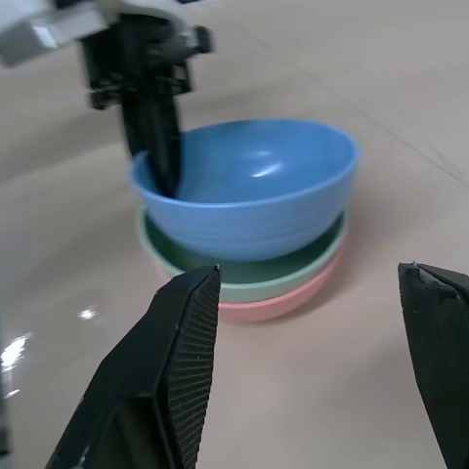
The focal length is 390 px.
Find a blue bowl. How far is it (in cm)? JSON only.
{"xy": [266, 185], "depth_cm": 28.0}
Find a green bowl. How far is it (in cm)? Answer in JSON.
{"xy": [248, 282], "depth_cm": 22.6}
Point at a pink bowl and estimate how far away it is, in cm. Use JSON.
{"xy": [277, 307], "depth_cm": 22.6}
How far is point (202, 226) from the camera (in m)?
0.196
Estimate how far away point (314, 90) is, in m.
0.456
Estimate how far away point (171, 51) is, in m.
0.217
